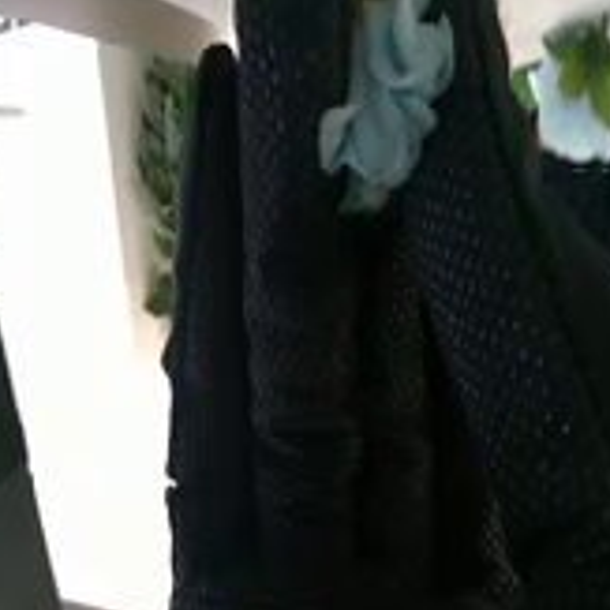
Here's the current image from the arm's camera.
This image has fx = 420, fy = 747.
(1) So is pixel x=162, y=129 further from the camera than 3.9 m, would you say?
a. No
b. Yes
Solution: a
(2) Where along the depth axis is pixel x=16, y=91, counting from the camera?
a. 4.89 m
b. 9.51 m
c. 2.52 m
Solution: c
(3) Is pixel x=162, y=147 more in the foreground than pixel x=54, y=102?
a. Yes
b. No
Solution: b
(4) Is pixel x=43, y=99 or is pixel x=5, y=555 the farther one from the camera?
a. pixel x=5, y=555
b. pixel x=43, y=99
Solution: b
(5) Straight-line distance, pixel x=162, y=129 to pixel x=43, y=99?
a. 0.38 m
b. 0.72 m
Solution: b
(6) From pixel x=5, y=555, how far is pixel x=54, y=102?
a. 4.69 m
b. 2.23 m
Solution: b
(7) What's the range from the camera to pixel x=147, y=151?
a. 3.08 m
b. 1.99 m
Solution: a
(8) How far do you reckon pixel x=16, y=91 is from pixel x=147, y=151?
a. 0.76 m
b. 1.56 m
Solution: a
